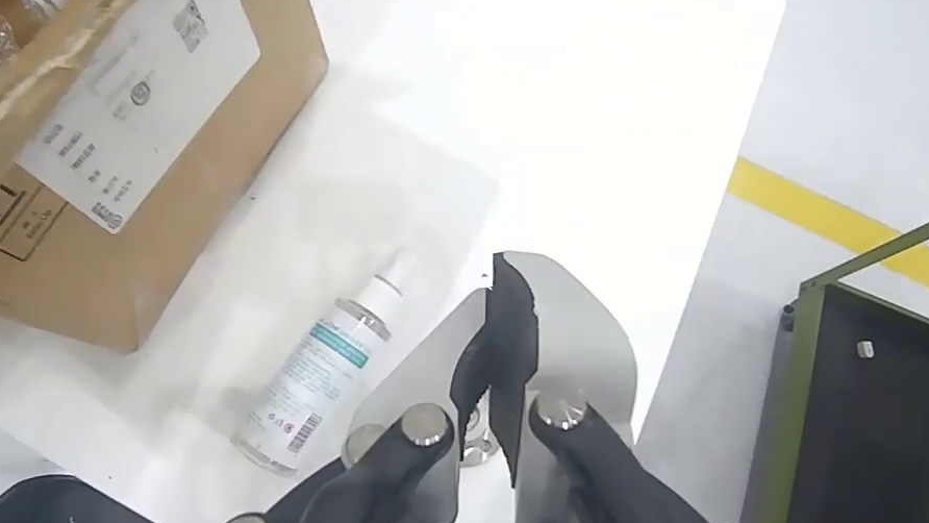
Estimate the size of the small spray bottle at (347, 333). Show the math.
Physical size ≈ 13.7 cm
Opposite edges: (258, 463), (404, 253)
Size in the image = √((404 - 258)² + (463 - 253)²) = 256 px
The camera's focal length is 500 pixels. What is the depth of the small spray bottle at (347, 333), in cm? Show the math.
Distance from the camera = focal length × physical size / size in the image = 500 × 13.7 / 256 = 26.8 cm
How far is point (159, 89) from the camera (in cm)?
22.5
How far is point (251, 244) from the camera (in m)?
0.318
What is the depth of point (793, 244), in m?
1.077
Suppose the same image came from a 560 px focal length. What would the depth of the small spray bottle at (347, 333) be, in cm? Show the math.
Distance from the camera = focal length × physical size / size in the image = 560 × 13.7 / 256 = 30.0 cm
